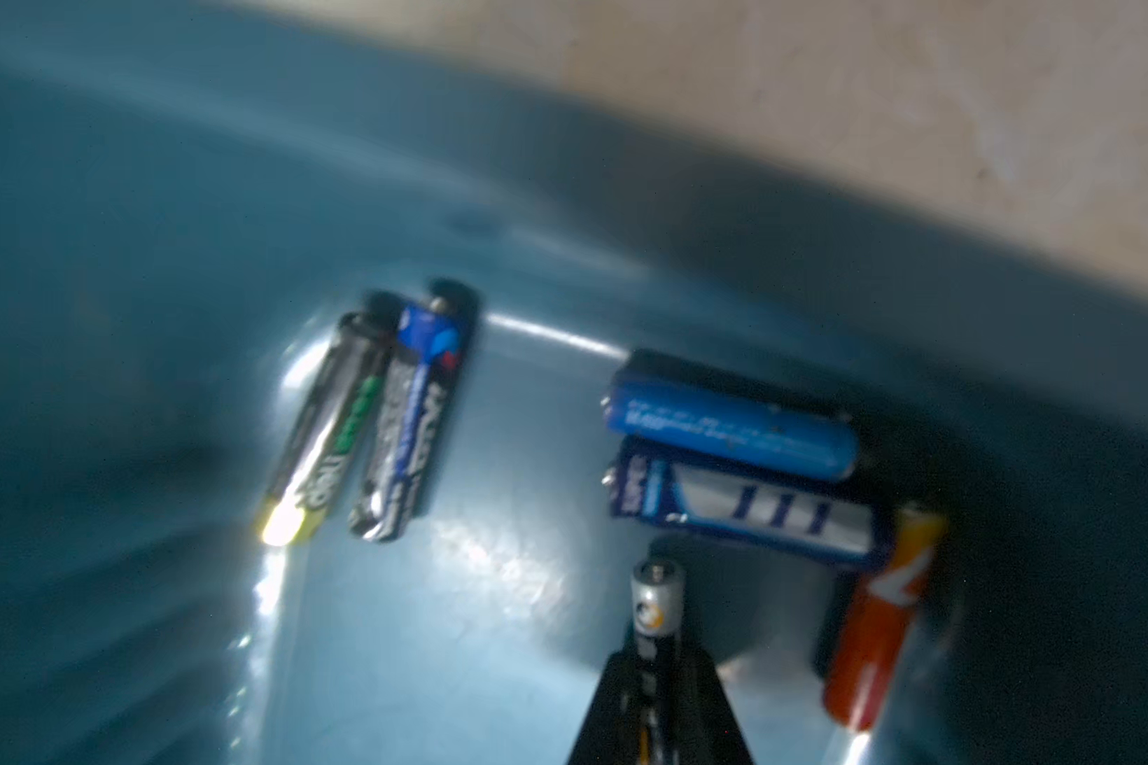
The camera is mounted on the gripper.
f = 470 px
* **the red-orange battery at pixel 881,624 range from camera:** 85 mm.
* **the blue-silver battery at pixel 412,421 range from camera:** 84 mm.
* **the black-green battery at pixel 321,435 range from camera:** 82 mm.
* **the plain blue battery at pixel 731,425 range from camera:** 77 mm.
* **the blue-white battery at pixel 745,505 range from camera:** 78 mm.
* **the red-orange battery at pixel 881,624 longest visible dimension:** 44 mm.
